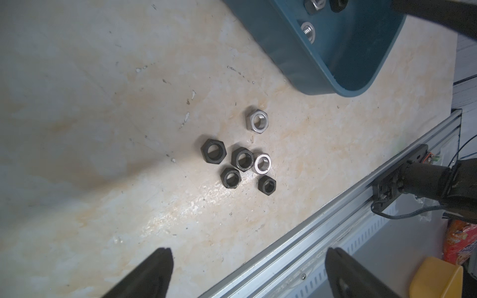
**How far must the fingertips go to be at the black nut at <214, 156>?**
I'd put it at 10.5 cm.

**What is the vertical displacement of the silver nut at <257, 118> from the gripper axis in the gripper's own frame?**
Estimate: 3.7 cm up.

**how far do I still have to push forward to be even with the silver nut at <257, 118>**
Roughly 13.5 cm.

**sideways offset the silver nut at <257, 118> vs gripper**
That's 1.6 cm right.

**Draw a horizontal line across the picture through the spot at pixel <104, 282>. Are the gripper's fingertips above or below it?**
The gripper's fingertips appear above the spot at pixel <104, 282> in the picture.

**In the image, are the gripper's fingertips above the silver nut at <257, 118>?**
No.

